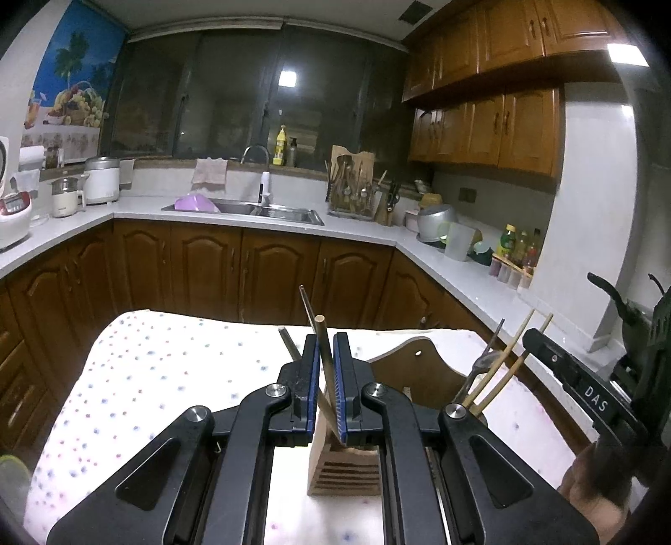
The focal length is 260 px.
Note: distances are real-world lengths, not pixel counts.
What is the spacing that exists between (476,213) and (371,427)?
1.601 metres

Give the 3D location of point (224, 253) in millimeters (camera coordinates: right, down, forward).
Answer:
(-443, -101, 1112)

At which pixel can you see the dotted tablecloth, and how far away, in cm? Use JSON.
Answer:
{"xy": [160, 377], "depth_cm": 30.2}

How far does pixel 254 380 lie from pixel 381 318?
1.013 metres

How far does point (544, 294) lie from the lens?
644 millimetres

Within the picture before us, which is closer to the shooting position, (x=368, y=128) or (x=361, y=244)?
(x=361, y=244)

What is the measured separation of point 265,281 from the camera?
119.4cm

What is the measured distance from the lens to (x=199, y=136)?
1.480 meters

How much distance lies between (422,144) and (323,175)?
2.260 feet

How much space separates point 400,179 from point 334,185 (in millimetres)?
634

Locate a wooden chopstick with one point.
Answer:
(323, 348)

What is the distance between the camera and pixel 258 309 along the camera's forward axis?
4.091 ft

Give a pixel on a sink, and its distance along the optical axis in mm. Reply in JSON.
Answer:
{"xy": [250, 207], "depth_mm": 1416}

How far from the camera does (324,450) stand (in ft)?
0.519

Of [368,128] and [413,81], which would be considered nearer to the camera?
[413,81]

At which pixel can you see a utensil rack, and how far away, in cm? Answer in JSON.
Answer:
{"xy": [352, 188], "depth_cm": 144.1}

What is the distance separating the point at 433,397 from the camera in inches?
8.49

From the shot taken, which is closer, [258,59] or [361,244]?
[361,244]

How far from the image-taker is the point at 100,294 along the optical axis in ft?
2.983

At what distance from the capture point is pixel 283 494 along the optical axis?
19.5 centimetres

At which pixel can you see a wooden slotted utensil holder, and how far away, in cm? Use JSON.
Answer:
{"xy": [343, 469], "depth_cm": 17.1}

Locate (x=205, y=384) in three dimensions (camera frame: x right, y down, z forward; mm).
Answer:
(-167, 155, 318)
